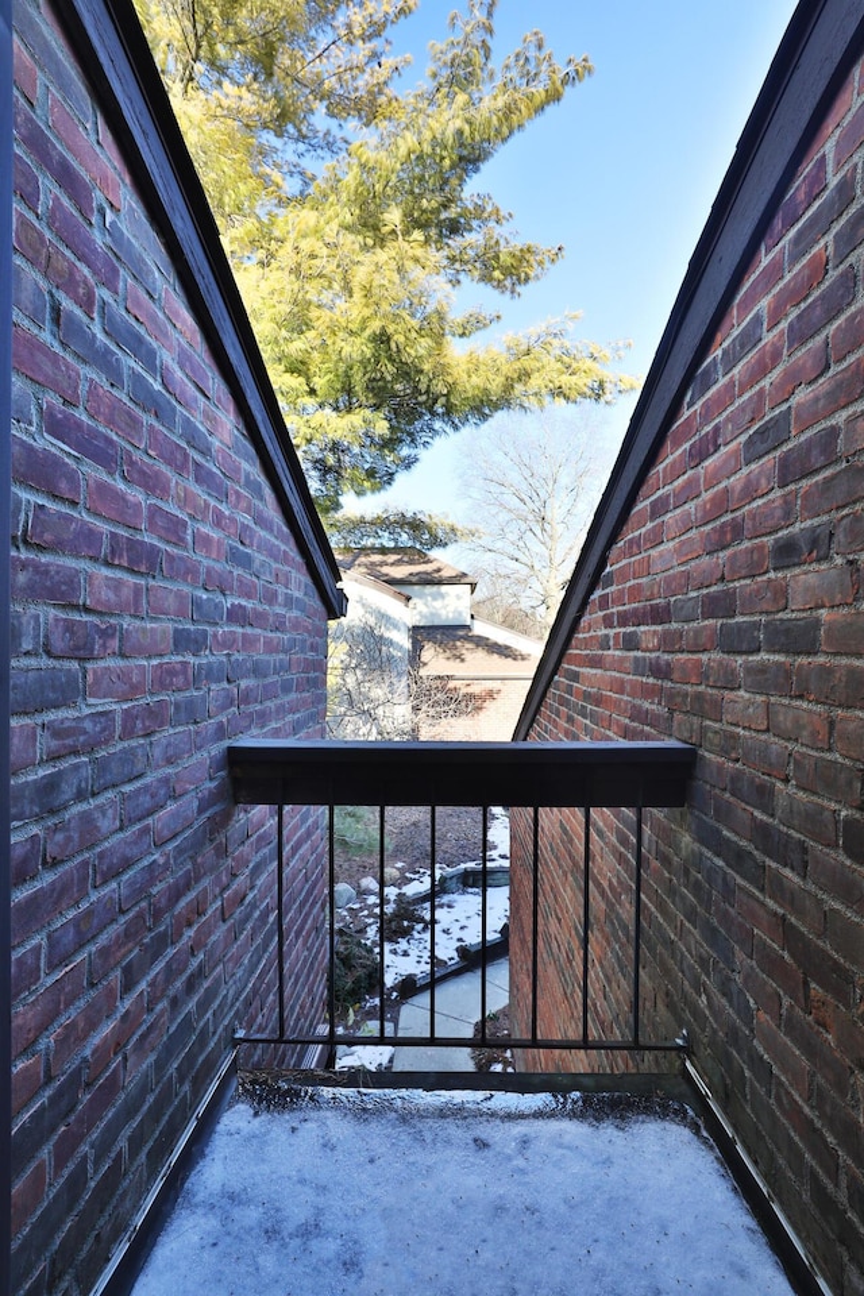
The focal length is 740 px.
true length of the wooden beam at pixel (459, 772) (m) = 1.31
the metal railing measured width (m) = 1.04
